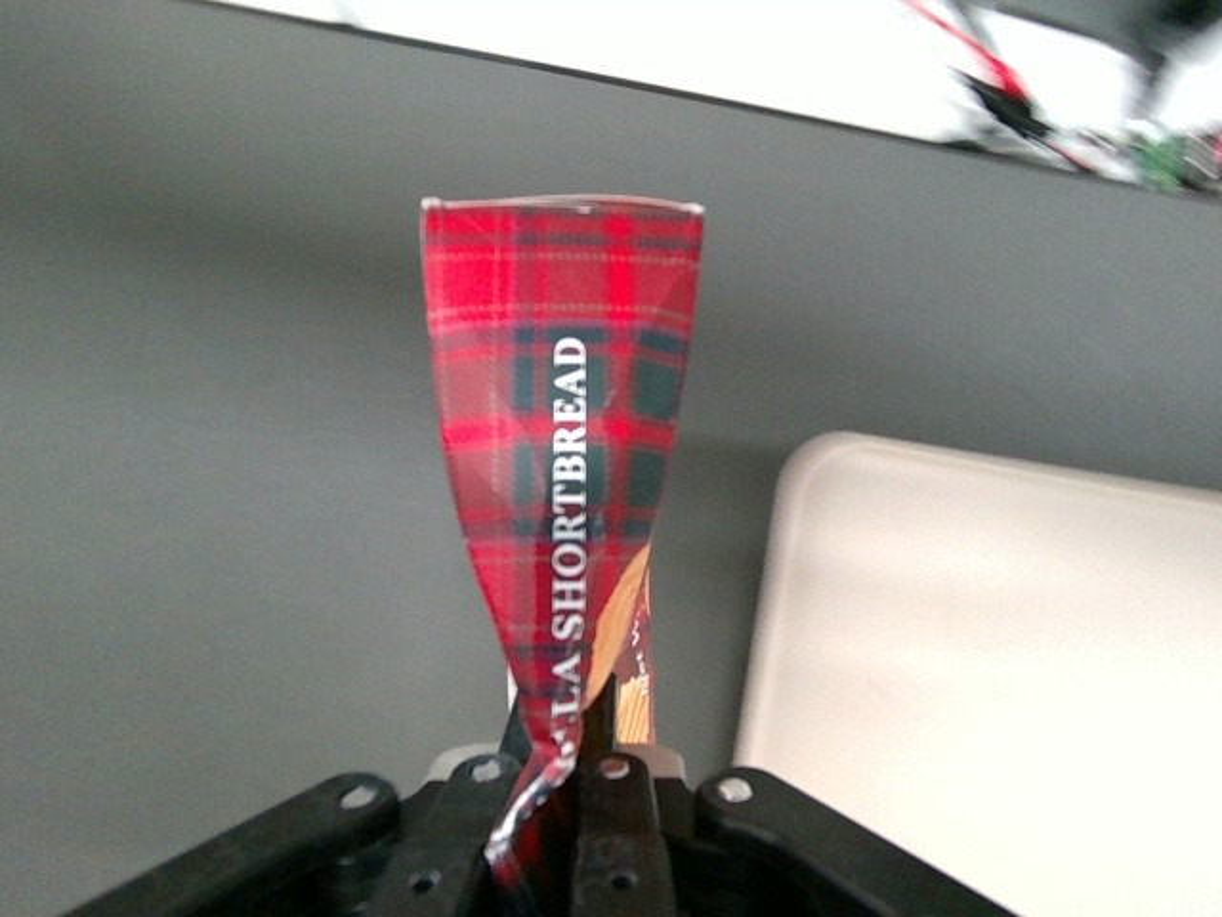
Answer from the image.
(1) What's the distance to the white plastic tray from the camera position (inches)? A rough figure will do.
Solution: approximately 15 inches
